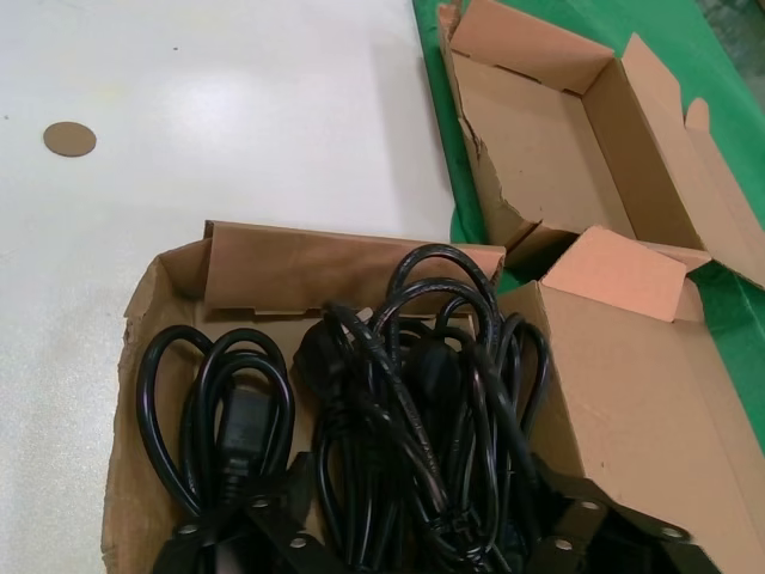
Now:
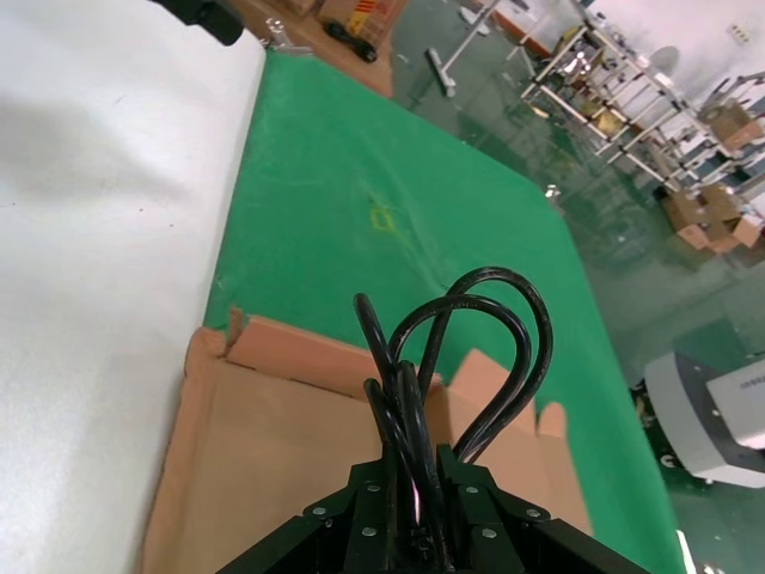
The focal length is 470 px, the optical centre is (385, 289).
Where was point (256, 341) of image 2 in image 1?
[475, 21]
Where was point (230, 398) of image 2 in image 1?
[459, 73]
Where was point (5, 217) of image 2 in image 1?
out of view
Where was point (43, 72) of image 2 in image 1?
out of view
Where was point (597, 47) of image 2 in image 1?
out of view
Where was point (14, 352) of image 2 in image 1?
[316, 39]
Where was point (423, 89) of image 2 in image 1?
out of view
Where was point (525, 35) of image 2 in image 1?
out of view
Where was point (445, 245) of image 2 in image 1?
out of view
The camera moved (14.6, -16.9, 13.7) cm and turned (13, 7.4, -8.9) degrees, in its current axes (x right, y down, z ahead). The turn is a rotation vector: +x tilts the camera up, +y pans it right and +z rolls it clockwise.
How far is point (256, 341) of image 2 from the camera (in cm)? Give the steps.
Match in image 1: (475, 21)
Lens distortion: small
With the camera's turn undone = (475, 21) rotated by (-13, -7.4, 8.9) degrees = (436, 162)
Parallax in x = 436 - 256 = 180 px
Pixels from centre = 436 - 385 = 51 px
Depth = (focal length * move right - pixels from centre * move ahead) / parallax = (470 * 14.6 - 51 * 13.7) / 180 = (6862 - 698.7) / 180 = 6163.3 / 180 = 34.2 cm
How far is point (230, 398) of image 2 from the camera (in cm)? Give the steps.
Match in image 1: (459, 73)
Lens distortion: small
With the camera's turn undone = (459, 73) rotated by (-13, -7.4, 8.9) degrees = (417, 202)
Parallax in y = 202 - 398 = -196 px
Pixels from centre = 202 - 289 = -87 px
Depth = (focal length * move down - pixels from centre * move ahead) / parallax = (470 * (-16.9) - (-87) * 13.7) / (-196) = (-7943 - (-1191.9)) / (-196) = -6751.1 / (-196) = 34.4 cm
